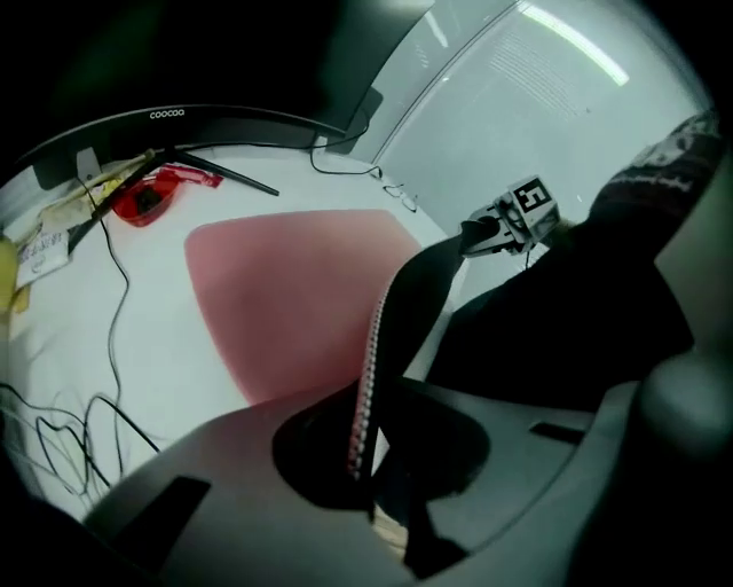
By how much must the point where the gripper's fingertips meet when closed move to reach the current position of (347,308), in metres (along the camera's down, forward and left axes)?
(-0.033, 0.106, 0.034)

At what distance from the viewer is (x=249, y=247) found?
18.2 cm

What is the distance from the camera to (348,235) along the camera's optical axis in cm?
29.7

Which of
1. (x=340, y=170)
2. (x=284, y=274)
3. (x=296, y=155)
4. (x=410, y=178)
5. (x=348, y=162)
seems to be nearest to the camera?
(x=284, y=274)

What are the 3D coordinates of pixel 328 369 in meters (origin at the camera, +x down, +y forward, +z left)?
(0.077, 0.164, 0.041)

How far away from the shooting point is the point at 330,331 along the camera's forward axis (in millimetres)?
187

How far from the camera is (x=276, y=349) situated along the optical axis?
148 millimetres

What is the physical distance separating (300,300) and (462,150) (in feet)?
2.49

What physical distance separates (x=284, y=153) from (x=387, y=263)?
39.2cm

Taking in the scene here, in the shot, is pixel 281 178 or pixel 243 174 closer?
pixel 243 174

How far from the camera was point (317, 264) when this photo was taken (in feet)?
0.74

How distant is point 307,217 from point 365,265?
127mm

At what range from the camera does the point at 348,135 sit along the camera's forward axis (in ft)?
1.44

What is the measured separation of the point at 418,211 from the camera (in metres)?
0.64

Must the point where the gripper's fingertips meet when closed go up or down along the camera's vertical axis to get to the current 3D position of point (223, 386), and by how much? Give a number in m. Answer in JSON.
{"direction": "down", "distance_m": 0.024}

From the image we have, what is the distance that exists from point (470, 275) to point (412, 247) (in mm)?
451

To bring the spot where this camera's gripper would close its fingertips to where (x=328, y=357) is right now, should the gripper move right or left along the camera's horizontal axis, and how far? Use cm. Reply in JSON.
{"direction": "left", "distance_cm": 5.0}

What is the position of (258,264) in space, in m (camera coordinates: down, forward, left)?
(-0.033, 0.179, 0.127)

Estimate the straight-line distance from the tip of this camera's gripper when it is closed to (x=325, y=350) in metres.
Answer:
0.08

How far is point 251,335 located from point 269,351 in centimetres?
2.3

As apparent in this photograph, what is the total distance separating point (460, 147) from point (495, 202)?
0.46m

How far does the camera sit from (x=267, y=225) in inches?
8.39

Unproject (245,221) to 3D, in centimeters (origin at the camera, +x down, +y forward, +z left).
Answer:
(-9.7, 19.6, 16.6)

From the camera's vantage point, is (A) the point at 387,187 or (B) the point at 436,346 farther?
(A) the point at 387,187

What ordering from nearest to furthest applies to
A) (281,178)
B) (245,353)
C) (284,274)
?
(245,353) < (284,274) < (281,178)

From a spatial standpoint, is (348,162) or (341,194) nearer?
(341,194)

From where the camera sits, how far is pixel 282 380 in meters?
0.14
